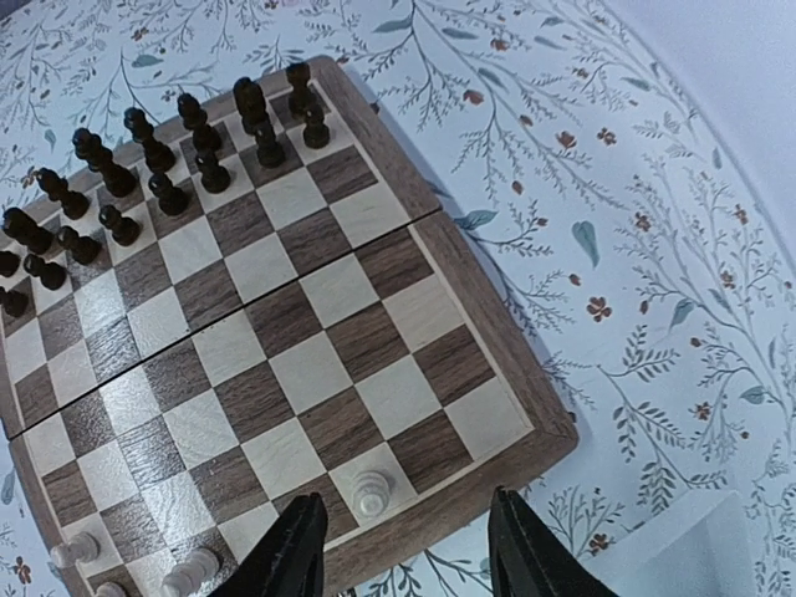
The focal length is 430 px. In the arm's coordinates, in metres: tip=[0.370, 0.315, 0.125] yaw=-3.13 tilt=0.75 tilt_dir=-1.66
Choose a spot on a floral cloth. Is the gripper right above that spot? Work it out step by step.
Floral cloth: pixel (620, 235)
Spot straight below the gripper: (385, 473)
Error right in the picture ≈ 0.161 m
Error up in the picture ≈ 0.136 m
Picture right, in the arm's axes = (cos(yaw), sin(yaw)) = (cos(-3.13), sin(-3.13)) = (-1.000, -0.012)
Picture up, in the arm's axes = (-sin(yaw), cos(yaw)) = (0.012, -1.000)
Move = error right × picture right + error up × picture up = 0.161 × (-1.000, -0.012) + 0.136 × (0.012, -1.000) = (-0.159, -0.138) m
Goal = tip + move = (0.370, 0.315) + (-0.159, -0.138) = (0.211, 0.177) m
Distance to move = √((-0.159)² + (-0.138)²) = 0.211 m
Lined up (within 0.02 m)? 0.211 ≥ 0.02, so no
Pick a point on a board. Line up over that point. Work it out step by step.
Board: pixel (300, 335)
Spot straight below the gripper: (385, 473)
Error right in the picture ≈ -0.039 m
Error up in the picture ≈ 0.064 m
Picture right, in the arm's axes = (cos(yaw), sin(yaw)) = (cos(-3.13), sin(-3.13)) = (-1.000, -0.012)
Picture up, in the arm's axes = (-sin(yaw), cos(yaw)) = (0.012, -1.000)
Move = error right × picture right + error up × picture up = -0.039 × (-1.000, -0.012) + 0.064 × (0.012, -1.000) = (0.040, -0.064) m
Goal = tip + move = (0.370, 0.315) + (0.040, -0.064) = (0.410, 0.251) m
Distance to move = √(0.040² + (-0.064)²) = 0.075 m
Already lined up (within 0.02 m)? 0.075 ≥ 0.02, so no
